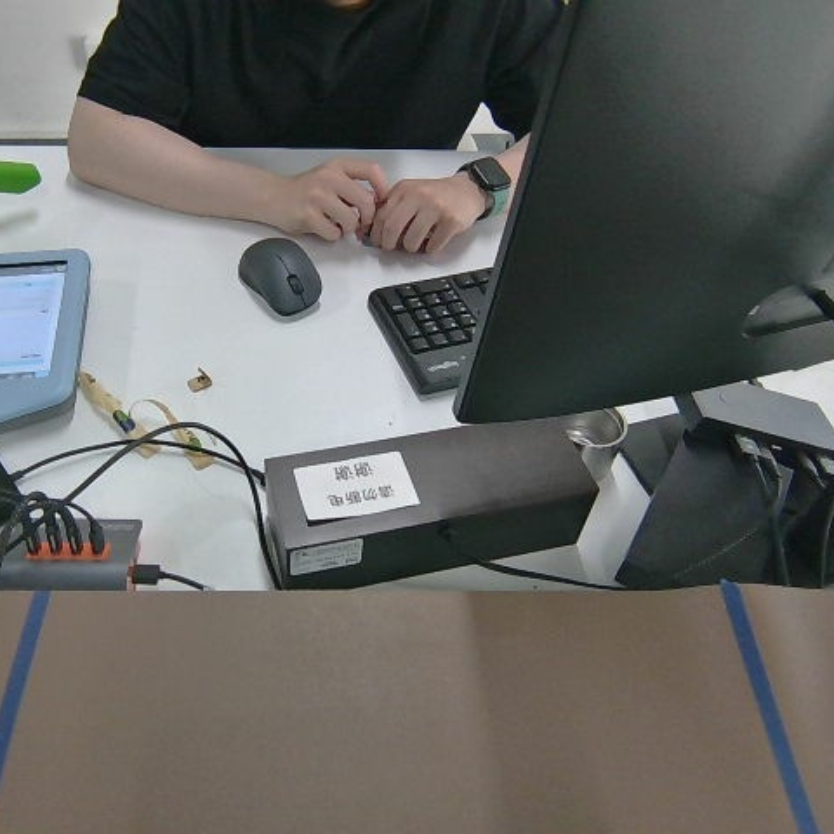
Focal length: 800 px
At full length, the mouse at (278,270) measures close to 9.0 cm.
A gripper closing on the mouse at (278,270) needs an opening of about 6.3 cm.
